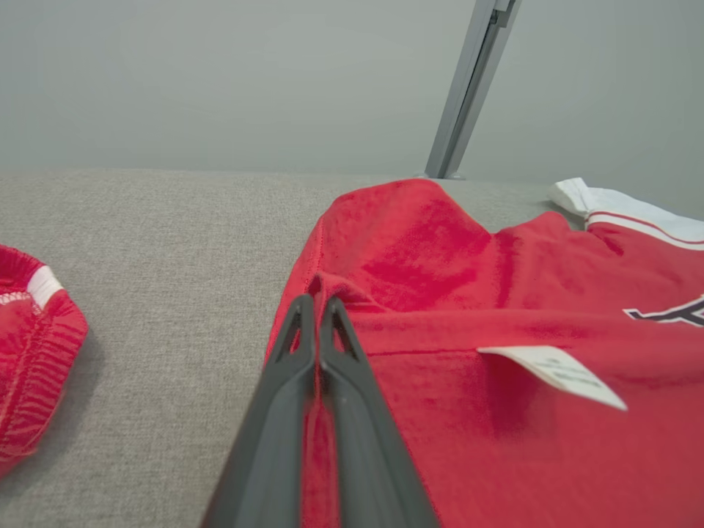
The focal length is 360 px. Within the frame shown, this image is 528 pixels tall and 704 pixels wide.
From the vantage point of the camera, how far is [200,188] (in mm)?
287

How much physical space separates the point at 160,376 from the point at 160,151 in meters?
0.455

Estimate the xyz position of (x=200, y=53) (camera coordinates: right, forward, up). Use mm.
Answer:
(-190, 429, 264)

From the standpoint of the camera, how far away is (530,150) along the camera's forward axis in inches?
24.97

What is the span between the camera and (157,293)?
181mm

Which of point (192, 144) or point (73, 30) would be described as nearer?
point (73, 30)

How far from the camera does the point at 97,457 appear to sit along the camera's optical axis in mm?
121

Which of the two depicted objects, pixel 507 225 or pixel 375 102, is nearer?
pixel 507 225

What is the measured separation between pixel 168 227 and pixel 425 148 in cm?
46.0

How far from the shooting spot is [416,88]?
52.0 centimetres

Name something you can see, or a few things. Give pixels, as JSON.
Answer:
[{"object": "label", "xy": [552, 373]}]

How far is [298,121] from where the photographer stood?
0.514 m

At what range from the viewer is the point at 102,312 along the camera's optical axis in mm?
167

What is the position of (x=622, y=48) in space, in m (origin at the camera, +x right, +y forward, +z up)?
(0.402, 0.540, 0.320)

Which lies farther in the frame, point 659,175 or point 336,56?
point 659,175

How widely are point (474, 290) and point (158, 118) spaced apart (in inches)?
18.72

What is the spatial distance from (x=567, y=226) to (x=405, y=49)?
0.359 metres

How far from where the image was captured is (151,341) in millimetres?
159
